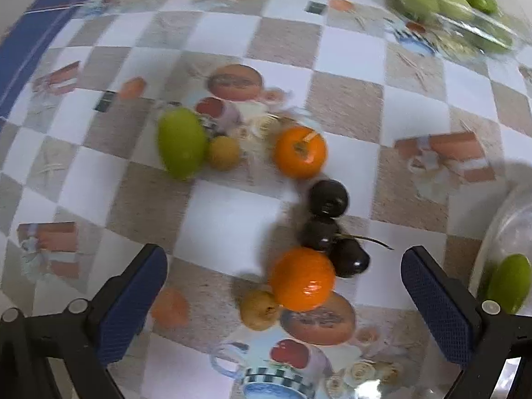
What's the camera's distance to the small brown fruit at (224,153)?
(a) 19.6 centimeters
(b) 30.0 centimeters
(a)
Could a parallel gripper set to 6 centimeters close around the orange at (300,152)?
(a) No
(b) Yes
(b)
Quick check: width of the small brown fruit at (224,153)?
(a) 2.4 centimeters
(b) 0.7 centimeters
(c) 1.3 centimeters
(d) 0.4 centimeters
(a)
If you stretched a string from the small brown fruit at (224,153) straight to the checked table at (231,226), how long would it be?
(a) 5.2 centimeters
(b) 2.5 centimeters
(a)
